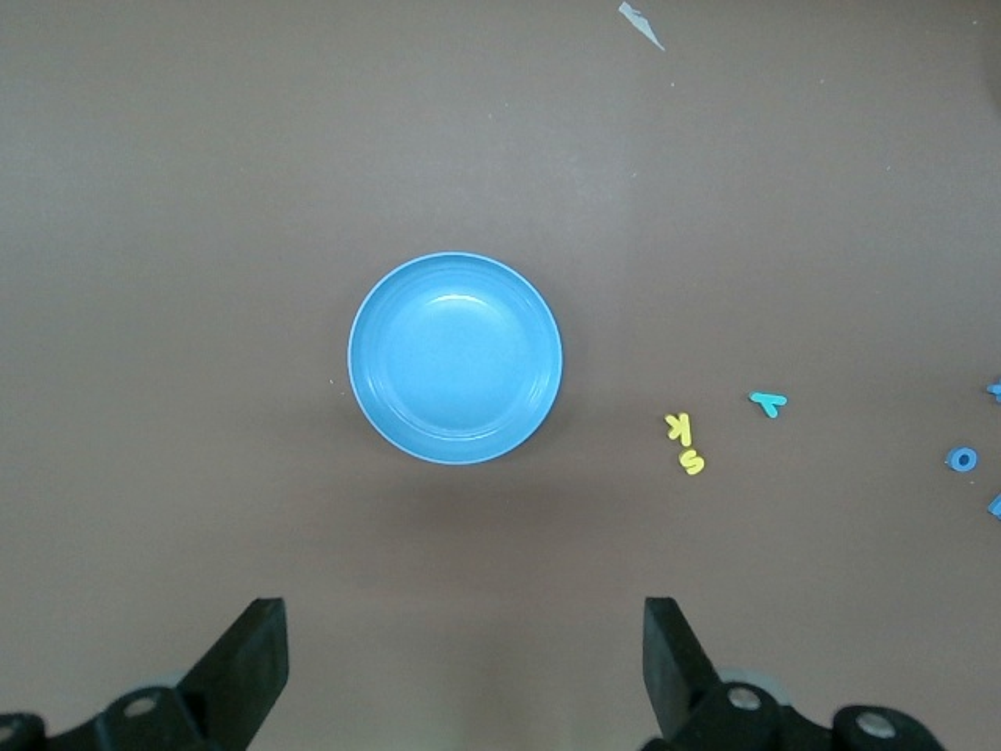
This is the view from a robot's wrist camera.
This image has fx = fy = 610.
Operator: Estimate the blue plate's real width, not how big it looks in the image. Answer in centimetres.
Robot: Approx. 19.8 cm.
